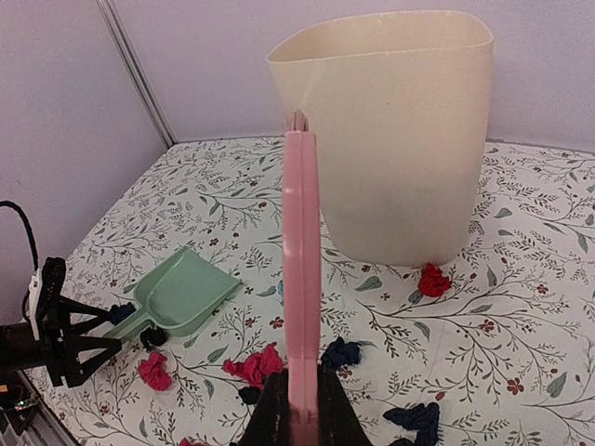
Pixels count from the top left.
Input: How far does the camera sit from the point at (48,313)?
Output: Approximately 27.7 cm.
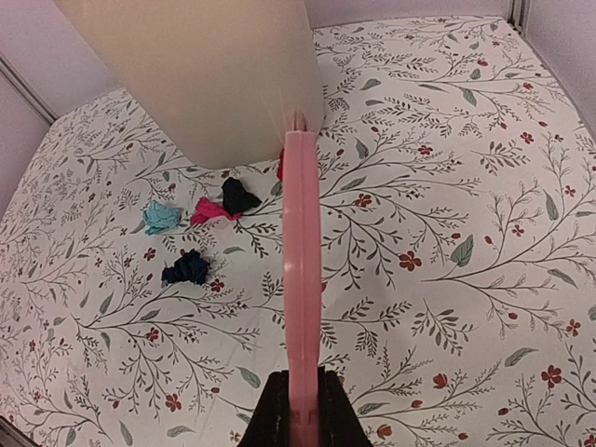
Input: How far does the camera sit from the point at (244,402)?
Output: Approximately 23.3 cm.
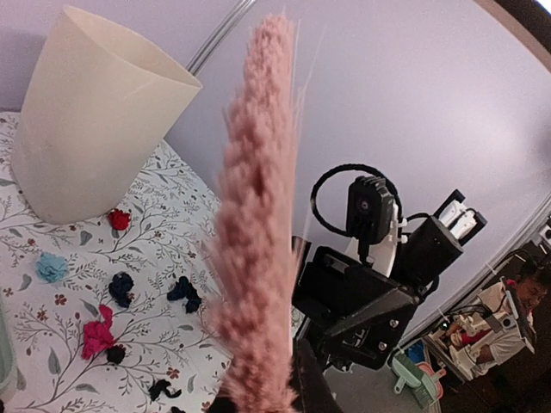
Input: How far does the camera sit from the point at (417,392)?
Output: Approximately 64.8 cm.
